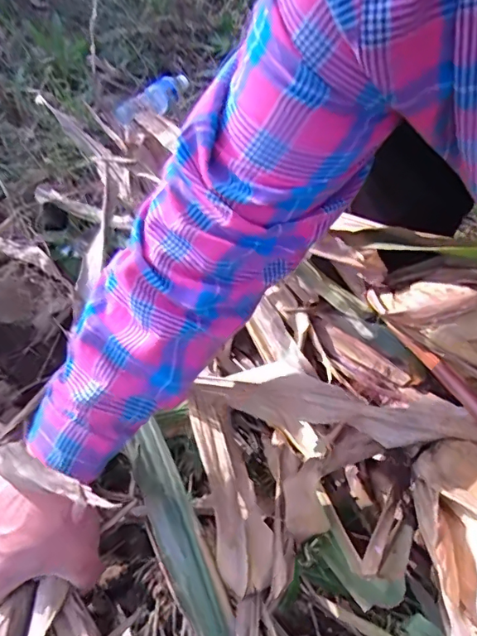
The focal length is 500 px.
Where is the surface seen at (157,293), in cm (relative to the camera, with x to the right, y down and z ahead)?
(-5.0, -1.5, 30.5)

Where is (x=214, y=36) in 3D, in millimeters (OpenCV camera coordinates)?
(-70, -834, 1473)

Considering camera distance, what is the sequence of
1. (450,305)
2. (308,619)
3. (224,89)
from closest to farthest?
(224,89), (450,305), (308,619)

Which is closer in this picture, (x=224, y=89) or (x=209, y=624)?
(x=224, y=89)

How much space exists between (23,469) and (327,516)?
0.22 meters

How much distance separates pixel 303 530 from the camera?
0.38 m

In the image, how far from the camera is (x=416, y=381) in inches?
17.44

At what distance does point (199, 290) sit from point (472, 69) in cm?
17.6

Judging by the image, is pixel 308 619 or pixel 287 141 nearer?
pixel 287 141

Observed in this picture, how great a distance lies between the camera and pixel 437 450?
0.36 m

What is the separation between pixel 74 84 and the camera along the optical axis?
3.330 ft

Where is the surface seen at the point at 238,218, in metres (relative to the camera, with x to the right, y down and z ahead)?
(0.000, -0.054, 0.270)

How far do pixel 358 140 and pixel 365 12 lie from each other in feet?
0.23

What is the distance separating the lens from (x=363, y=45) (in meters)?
0.20

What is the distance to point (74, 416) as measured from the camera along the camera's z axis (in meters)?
0.32

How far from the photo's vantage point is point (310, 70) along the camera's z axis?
0.732ft

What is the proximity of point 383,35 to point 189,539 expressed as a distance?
372 mm

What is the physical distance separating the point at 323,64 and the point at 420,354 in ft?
0.84

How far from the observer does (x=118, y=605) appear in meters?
0.47

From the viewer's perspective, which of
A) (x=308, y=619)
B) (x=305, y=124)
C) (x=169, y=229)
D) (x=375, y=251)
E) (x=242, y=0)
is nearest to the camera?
(x=305, y=124)

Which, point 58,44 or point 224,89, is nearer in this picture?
point 224,89

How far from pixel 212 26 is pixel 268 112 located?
1519 millimetres

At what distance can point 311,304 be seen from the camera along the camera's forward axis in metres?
0.54
